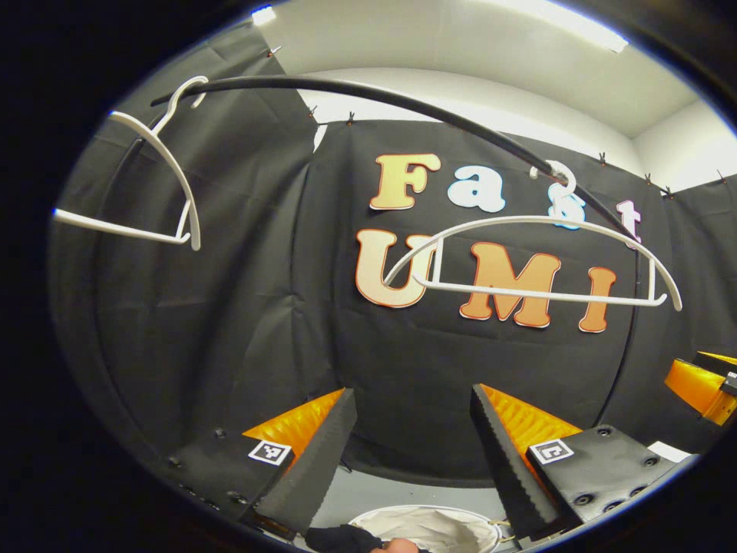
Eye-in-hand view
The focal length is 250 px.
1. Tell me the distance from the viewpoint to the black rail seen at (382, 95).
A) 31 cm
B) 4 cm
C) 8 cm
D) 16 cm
D
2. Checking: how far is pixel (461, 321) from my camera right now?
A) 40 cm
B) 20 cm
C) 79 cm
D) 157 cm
C
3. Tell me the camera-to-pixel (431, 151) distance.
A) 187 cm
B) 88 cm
B
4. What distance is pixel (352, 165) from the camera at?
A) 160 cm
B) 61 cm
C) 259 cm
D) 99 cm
D
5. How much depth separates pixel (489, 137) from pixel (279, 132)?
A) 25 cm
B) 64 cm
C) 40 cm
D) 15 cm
B
